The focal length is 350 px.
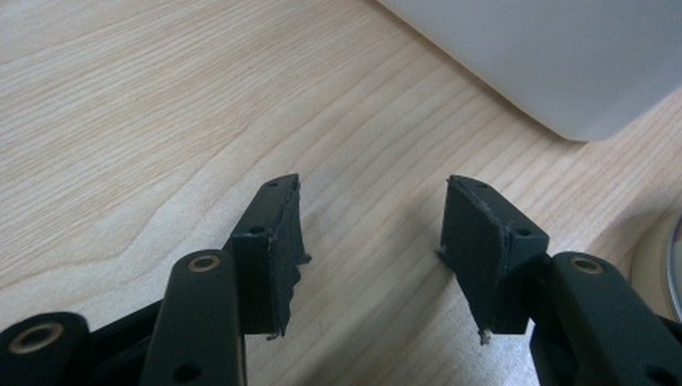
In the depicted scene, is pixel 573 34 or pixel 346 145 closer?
pixel 573 34

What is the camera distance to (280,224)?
7.5cm

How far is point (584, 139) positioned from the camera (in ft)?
0.375

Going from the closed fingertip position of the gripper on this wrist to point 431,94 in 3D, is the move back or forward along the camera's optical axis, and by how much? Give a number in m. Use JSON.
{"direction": "forward", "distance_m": 0.020}

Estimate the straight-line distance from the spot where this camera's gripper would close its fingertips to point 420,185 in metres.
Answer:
0.020

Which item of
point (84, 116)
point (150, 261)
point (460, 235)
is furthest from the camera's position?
point (84, 116)

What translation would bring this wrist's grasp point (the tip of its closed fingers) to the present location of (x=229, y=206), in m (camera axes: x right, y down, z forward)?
(-0.046, -0.003, 0.001)

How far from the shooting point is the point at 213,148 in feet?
0.405

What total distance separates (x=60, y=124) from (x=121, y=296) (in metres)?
0.073

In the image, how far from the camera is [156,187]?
0.385 ft

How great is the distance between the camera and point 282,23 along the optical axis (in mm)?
149

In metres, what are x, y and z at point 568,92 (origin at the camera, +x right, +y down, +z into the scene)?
(0.069, -0.031, 0.105)

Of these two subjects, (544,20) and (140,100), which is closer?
(544,20)

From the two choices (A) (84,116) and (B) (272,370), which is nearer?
(B) (272,370)

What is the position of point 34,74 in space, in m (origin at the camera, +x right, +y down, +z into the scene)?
(-0.122, -0.047, 0.138)

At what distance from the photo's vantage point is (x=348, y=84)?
0.135 metres

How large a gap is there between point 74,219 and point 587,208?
167mm

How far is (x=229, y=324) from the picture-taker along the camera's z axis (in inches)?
2.09

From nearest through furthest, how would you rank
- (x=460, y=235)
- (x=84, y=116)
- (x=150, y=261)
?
(x=460, y=235), (x=150, y=261), (x=84, y=116)

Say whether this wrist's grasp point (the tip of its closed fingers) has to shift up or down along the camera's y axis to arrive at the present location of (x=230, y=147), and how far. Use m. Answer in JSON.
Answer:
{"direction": "up", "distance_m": 0.024}

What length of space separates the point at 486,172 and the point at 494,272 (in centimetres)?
5.6

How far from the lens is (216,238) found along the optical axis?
0.359ft

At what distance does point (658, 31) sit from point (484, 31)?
0.151ft

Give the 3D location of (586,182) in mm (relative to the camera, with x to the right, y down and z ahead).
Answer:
(83, -4, 117)

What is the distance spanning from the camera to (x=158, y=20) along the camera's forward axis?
0.151 metres

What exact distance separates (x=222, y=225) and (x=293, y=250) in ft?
0.117

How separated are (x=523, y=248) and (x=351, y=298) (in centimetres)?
5.1
